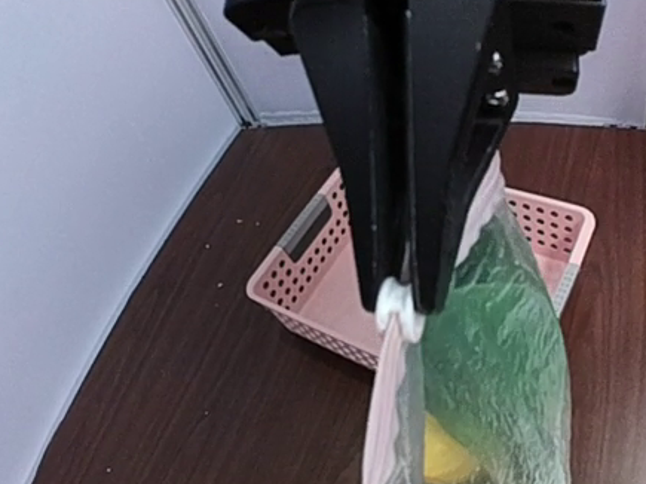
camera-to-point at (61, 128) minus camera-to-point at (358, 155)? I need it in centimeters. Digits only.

51.4

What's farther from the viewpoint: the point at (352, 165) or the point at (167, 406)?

point at (167, 406)

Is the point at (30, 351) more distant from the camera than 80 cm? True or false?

False.

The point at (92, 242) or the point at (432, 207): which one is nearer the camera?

point at (432, 207)

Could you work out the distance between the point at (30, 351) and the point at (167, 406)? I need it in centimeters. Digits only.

22.5

